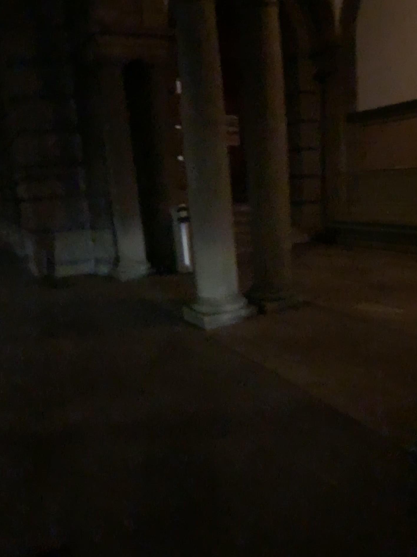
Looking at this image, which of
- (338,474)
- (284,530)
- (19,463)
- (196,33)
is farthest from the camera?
(196,33)

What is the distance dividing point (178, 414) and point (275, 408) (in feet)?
1.95

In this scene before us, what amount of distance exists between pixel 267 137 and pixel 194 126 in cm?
78

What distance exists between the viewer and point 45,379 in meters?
3.64

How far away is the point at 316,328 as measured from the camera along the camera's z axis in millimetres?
4185

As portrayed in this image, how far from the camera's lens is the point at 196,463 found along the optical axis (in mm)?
2433

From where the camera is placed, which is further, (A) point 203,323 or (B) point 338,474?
(A) point 203,323

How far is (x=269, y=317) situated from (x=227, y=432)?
2.05 meters

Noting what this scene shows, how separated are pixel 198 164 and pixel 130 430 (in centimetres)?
256

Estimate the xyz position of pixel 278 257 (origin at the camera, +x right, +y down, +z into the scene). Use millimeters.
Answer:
(721, -220, 4907)

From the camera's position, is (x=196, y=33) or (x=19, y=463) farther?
(x=196, y=33)

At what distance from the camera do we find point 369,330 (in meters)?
3.99

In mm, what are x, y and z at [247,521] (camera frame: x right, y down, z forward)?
(163, 1018, 2008)

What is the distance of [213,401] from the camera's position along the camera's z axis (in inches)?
120

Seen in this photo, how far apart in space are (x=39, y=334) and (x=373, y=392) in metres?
3.20

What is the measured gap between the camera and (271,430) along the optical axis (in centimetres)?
265

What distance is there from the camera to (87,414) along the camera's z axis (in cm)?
303

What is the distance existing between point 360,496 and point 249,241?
322 centimetres

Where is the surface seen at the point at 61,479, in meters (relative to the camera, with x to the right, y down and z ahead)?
(-0.75, 1.02, 2.42)

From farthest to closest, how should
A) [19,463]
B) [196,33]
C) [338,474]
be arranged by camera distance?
[196,33]
[19,463]
[338,474]

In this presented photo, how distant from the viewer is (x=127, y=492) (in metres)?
2.27

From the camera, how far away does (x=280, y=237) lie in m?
4.87

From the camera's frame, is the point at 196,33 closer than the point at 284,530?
No
